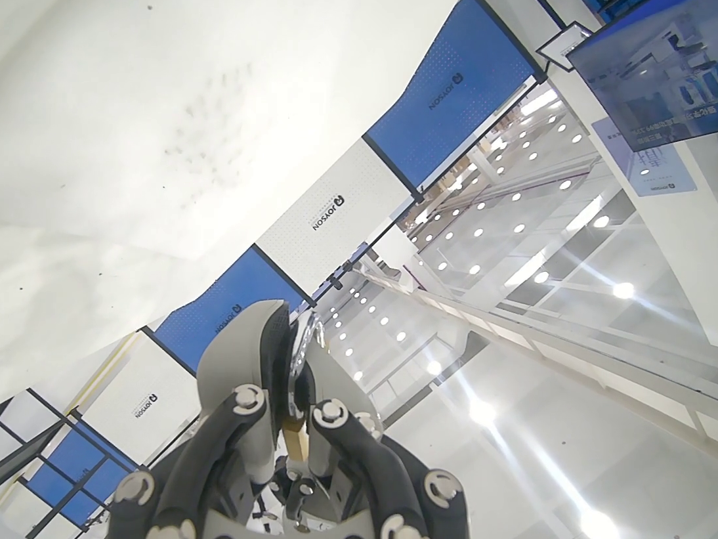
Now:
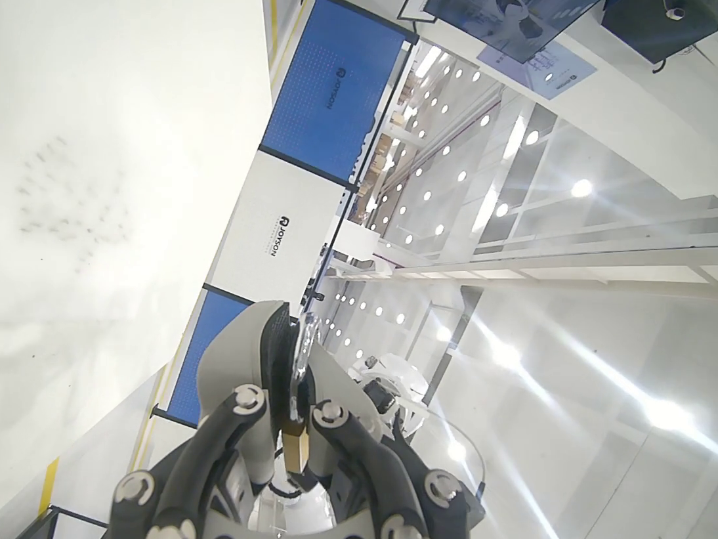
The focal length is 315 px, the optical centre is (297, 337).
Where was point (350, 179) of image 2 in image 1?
[419, 187]
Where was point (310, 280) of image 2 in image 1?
[337, 268]
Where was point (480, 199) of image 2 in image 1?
[526, 258]
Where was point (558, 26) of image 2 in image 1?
[686, 133]
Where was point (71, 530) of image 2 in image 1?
[26, 405]
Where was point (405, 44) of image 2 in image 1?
[531, 79]
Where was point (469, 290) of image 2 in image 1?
[476, 338]
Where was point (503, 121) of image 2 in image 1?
[581, 193]
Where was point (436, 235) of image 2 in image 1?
[469, 273]
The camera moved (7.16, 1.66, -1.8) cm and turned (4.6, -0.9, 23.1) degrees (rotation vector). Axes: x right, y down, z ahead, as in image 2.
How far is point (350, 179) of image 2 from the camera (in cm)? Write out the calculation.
Same point in image 1: (419, 187)
Lens distortion: small
Corrected for the turn = (419, 187) rotated by (-4.6, 0.9, -23.1) degrees = (358, 181)
Disparity in x = 358 - 350 = 8 px, too small to triangulate
Depth by eye ≈ 311.1 cm
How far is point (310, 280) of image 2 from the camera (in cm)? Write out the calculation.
Same point in image 1: (337, 268)
Lens distortion: small
Corrected for the turn = (337, 268) rotated by (-4.6, 0.9, -23.1) degrees = (316, 282)
Disparity in x = 316 - 310 = 6 px, too small to triangulate
Depth by eye ≈ 338.7 cm
